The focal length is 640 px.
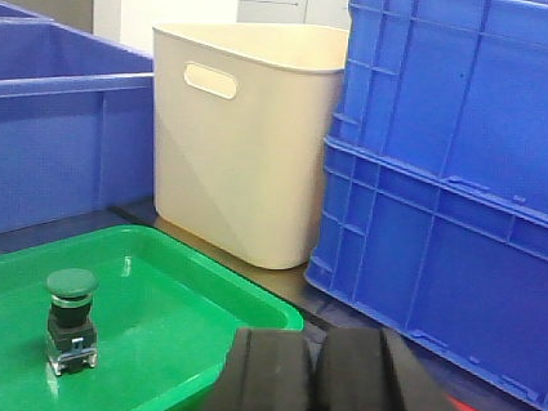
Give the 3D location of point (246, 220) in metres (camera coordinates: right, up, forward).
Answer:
(-0.028, -0.017, 0.685)

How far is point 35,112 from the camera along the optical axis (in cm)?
68.4

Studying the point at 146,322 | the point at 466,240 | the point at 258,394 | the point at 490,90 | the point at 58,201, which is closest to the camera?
the point at 258,394

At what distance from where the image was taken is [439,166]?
1.808ft

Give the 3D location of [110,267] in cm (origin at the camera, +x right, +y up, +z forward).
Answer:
(-16.7, -6.4, 67.0)

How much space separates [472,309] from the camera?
0.56 meters

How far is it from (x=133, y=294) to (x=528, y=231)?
0.37 m

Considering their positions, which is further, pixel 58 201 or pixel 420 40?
pixel 58 201

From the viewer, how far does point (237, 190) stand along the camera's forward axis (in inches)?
26.77

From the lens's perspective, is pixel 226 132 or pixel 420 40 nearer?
pixel 420 40

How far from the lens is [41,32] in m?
1.00

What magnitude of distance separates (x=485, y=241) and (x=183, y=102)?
35.4 cm

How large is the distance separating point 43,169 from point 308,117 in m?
0.30

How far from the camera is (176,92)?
0.71m

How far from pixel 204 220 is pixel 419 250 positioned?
0.860 ft

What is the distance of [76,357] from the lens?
1.654 ft

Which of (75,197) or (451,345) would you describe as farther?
(75,197)

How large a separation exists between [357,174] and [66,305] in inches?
11.08

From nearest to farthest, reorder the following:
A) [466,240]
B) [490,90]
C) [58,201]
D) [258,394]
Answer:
[258,394] → [490,90] → [466,240] → [58,201]

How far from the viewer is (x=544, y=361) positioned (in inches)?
20.45

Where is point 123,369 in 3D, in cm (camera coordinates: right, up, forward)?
(-12.0, -13.1, 52.2)

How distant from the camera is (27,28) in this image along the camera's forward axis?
98.8 cm

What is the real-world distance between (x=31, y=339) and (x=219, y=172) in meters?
0.25
